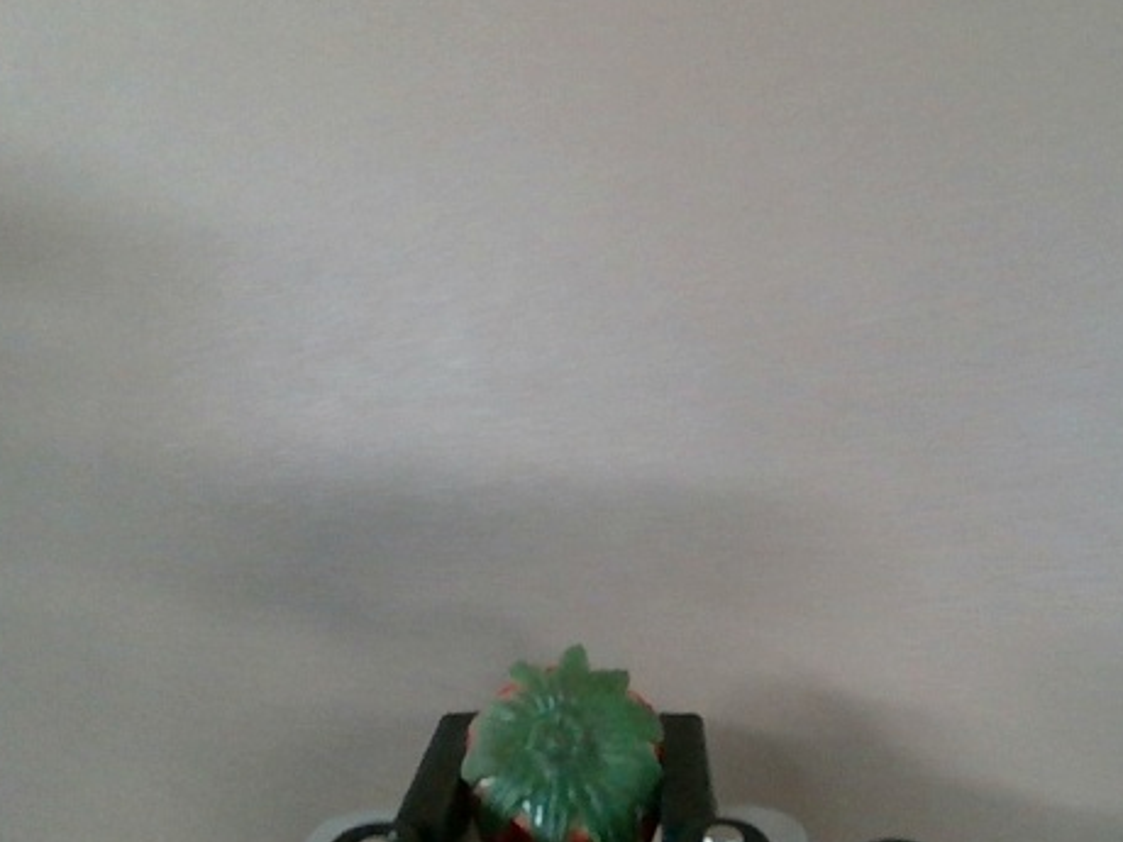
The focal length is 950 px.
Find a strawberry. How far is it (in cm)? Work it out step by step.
Location: (560, 799)
Edges: (462, 767), (660, 767)
Size in the image = 660 − 462 = 198 px
True size ≈ 2.9 cm
Distance = focal length × true size ÷ size in the image = 950 × 2.9 ÷ 198 = 13.9 cm
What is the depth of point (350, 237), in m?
0.236
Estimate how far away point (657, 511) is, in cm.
20.8
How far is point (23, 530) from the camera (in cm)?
25.3
